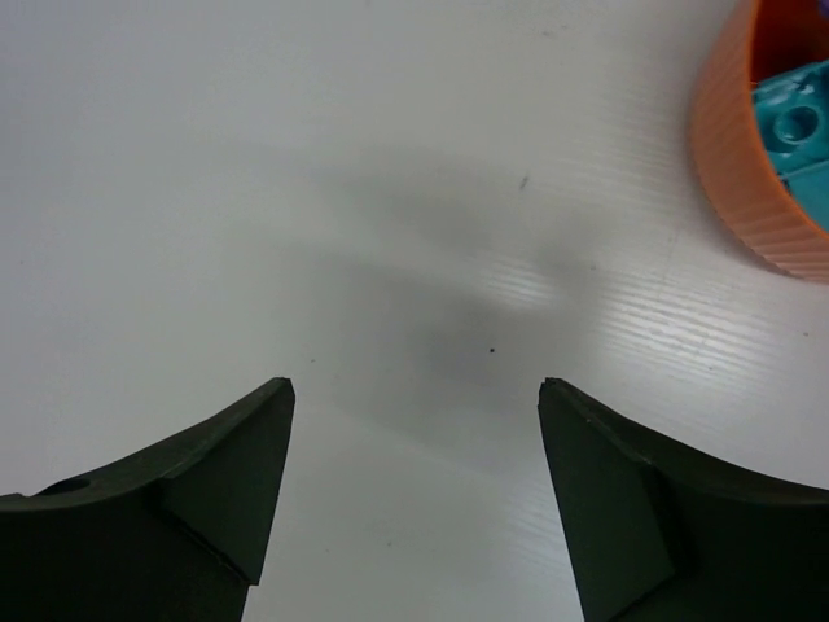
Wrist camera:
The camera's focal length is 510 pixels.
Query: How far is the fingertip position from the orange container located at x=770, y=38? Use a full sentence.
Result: The gap between the jaw tips and the orange container located at x=770, y=38 is about 17.4 centimetres.
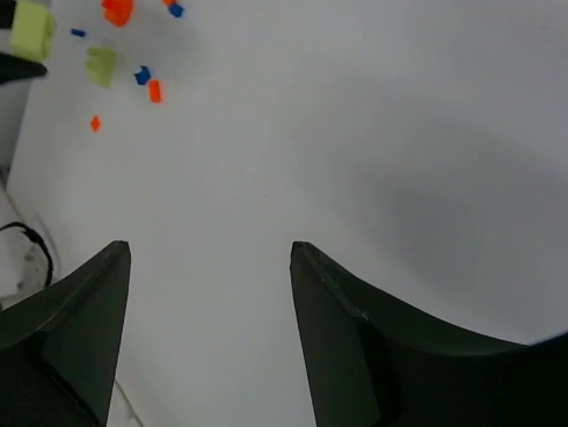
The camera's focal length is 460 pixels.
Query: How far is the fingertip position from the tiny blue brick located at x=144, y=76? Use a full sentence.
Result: The gap between the jaw tips and the tiny blue brick located at x=144, y=76 is about 40.8 centimetres.
